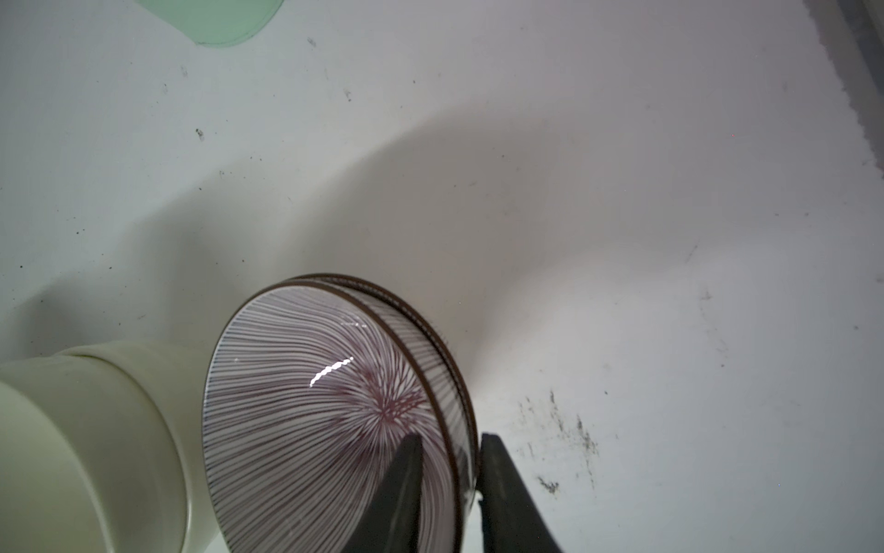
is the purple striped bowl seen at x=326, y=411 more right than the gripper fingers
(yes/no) no
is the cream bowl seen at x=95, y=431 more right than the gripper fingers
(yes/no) no
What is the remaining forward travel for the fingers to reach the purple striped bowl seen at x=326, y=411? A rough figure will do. around 0.03 m
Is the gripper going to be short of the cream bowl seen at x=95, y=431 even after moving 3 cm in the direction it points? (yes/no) no
